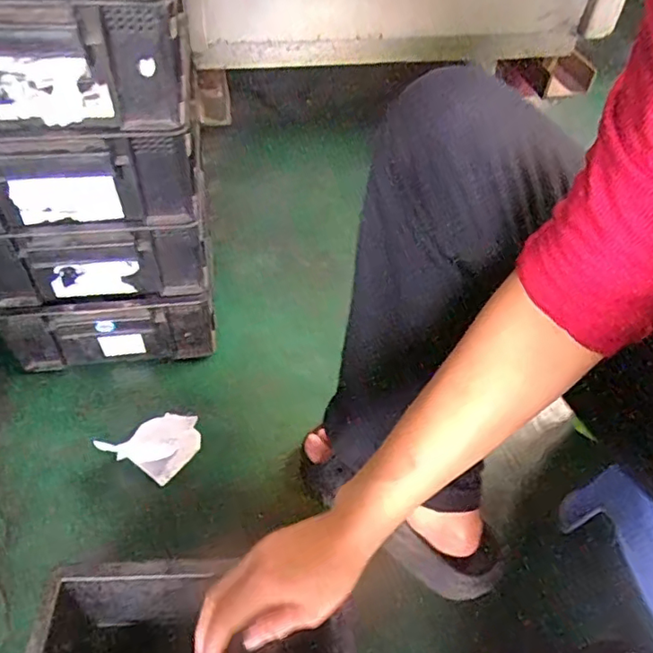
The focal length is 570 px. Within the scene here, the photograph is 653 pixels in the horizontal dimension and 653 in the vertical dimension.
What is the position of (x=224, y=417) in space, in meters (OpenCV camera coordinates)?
(-0.148, 0.132, 0.821)

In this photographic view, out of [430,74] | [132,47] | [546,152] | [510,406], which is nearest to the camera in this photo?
[510,406]

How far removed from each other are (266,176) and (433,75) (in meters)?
0.354

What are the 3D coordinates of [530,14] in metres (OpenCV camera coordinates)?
(0.363, -0.554, 1.005)

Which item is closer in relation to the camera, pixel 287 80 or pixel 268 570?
pixel 268 570

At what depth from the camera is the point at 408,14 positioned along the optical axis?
0.948 metres

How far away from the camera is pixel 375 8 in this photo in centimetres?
92.2

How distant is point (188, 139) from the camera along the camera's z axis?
1.758ft

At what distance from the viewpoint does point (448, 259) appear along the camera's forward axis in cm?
122.1

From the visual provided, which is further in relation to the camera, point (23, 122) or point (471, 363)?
point (23, 122)

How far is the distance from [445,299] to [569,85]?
0.478 meters

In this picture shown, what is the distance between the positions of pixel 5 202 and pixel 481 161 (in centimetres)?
89.5

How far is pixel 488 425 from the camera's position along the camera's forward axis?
38.4 cm

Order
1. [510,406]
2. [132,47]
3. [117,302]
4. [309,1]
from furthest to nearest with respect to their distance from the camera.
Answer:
[309,1], [117,302], [132,47], [510,406]

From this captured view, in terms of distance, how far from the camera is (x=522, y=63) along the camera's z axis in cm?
105.7

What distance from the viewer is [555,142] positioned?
1.144 m

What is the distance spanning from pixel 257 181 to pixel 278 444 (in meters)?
0.472

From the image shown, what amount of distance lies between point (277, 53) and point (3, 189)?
555 millimetres

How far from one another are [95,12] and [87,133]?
0.108 metres

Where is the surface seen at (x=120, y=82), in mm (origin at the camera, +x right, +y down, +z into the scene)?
(-171, -204, 471)

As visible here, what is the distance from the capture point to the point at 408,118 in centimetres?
106.8

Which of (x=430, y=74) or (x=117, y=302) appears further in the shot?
(x=430, y=74)

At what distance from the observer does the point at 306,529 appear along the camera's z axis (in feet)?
1.360
